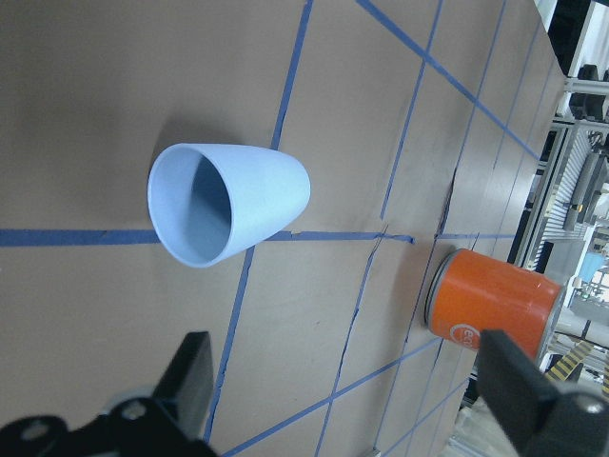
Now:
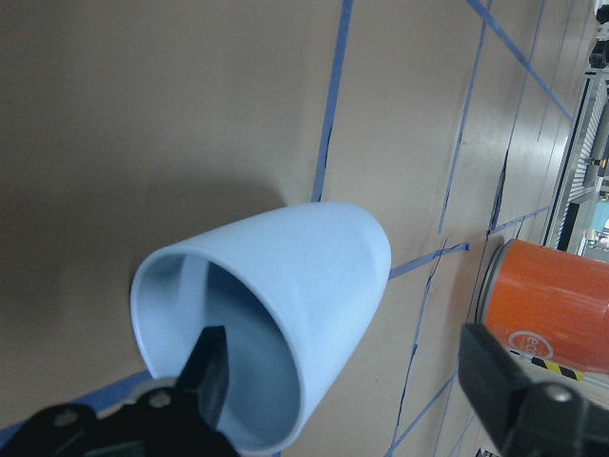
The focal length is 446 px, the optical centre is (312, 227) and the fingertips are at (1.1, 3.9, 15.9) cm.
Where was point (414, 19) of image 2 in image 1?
[355, 51]
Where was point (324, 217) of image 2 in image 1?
[268, 155]
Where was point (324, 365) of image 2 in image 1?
[247, 224]
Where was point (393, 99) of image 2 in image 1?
[337, 103]
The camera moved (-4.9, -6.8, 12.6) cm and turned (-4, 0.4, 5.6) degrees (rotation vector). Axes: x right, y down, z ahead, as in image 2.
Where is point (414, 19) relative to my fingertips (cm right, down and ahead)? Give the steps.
In image 1: (355, 51)
Lens distortion: small
With the camera's turn undone = (355, 51) rotated by (4, -0.4, -5.6) degrees = (334, 11)
Disparity in x = 334 - 414 = -80 px
Pixels from centre = 334 - 312 = 22 px
Depth = (focal length · move right - pixels from centre · move ahead) / disparity = (446 · (-4.9) - 22 · 12.6) / (-80) = (-2185.4 - 277.2) / (-80) = -2462.6 / (-80) = 30.8 cm
Right of the camera = (x - centre x) · depth / focal length = (414 - 312) · 30.8 / 446 = 7.0 cm
Down from the camera = (y - centre y) · depth / focal length = (19 - 227) · 30.8 / 446 = -14.4 cm
Offset = (right, down, depth) - fingertips = (7.0, -14.4, 30.8) - (1.1, 3.9, 15.9) = (5.9, -18.3, 14.9) cm
Between the fingers? no
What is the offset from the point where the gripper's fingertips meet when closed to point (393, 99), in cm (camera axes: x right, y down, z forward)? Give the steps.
In image 1: (337, 103)
Lens distortion: small
With the camera's turn undone = (337, 103) rotated by (4, -0.4, -5.6) degrees = (320, 67)
Disparity in x = 320 - 393 = -73 px
Pixels from centre = 320 - 312 = 8 px
Depth = (focal length · move right - pixels from centre · move ahead) / disparity = (446 · (-4.9) - 8 · 12.6) / (-73) = (-2185.4 - 100.8) / (-73) = -2286.2 / (-73) = 31.3 cm
Right of the camera = (x - centre x) · depth / focal length = (393 - 312) · 31.3 / 446 = 5.7 cm
Down from the camera = (y - centre y) · depth / focal length = (99 - 227) · 31.3 / 446 = -9.0 cm
Offset = (right, down, depth) - fingertips = (5.7, -9.0, 31.3) - (1.1, 3.9, 15.9) = (4.6, -12.9, 15.4) cm
Between the fingers? no
